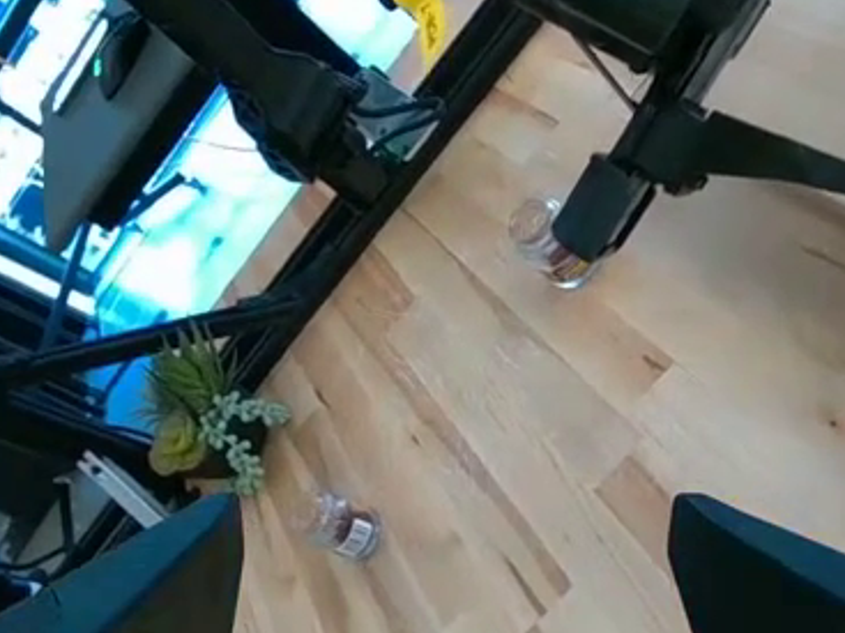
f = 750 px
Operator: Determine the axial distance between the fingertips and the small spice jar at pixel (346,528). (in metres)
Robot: Approximately 0.372 metres.
